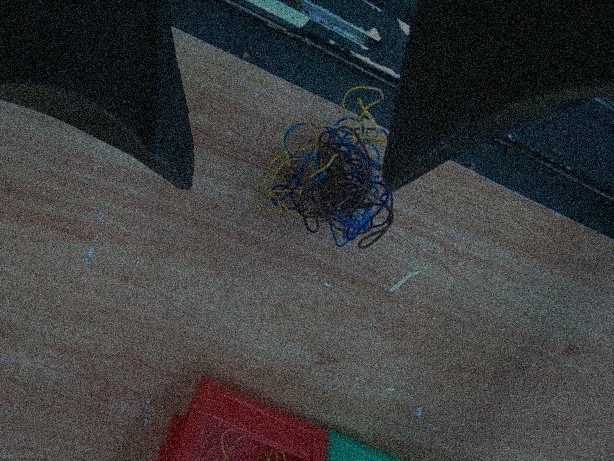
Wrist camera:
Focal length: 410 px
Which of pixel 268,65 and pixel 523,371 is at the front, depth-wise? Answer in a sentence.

It looks like pixel 268,65 is nearer.

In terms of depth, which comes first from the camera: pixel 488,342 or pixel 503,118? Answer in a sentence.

Pixel 503,118 is nearer the lens.

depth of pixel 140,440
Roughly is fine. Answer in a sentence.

That's 34 cm.

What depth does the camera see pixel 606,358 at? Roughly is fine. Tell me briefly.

Depth: 46 cm.

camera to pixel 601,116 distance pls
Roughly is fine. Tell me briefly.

Roughly 40 cm from the viewpoint.

